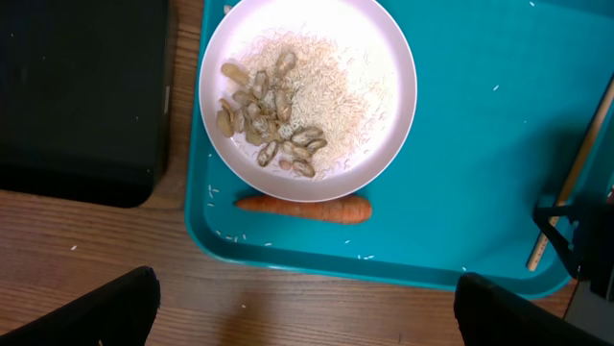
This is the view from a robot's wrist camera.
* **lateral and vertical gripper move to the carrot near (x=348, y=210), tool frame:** right by 0.04 m, down by 0.09 m
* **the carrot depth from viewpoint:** 0.29 m
